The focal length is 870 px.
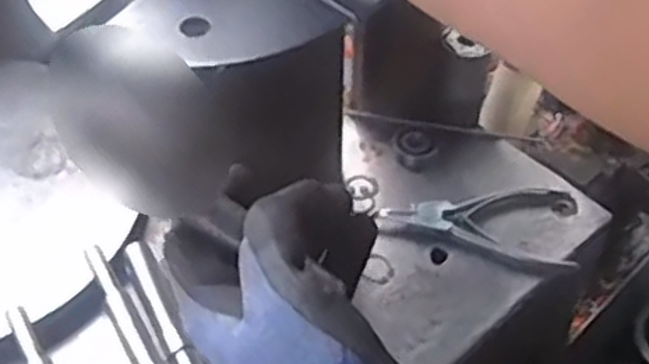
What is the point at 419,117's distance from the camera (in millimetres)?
675

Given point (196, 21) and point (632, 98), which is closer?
point (632, 98)

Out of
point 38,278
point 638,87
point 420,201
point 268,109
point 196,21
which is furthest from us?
point 420,201

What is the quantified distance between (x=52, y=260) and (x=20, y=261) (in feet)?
0.069

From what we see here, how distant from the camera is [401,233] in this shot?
1.957ft

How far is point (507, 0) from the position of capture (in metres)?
0.371

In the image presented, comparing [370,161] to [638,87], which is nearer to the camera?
[638,87]

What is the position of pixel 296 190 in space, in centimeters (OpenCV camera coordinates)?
(-1.2, 0.4, 39.2)

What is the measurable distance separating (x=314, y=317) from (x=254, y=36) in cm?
17.3

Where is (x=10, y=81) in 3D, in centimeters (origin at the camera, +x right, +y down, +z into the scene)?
(-23.3, -7.4, 66.1)

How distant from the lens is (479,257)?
0.589 metres

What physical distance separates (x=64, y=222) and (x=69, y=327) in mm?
76

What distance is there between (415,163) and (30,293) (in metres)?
0.281

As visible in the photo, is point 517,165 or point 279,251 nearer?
point 279,251

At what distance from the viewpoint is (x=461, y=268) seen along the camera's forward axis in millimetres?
583

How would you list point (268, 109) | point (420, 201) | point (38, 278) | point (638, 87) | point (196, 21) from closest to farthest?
1. point (638, 87)
2. point (196, 21)
3. point (268, 109)
4. point (38, 278)
5. point (420, 201)

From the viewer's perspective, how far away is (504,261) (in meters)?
0.583

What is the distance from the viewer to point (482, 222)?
0.603 metres

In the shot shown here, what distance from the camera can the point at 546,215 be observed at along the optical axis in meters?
0.611

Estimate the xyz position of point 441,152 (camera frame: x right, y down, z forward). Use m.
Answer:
(0.088, -0.022, 0.649)

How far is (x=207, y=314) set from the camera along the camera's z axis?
36.4 cm

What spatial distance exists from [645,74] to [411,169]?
309 mm

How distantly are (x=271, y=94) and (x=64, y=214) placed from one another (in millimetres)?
185
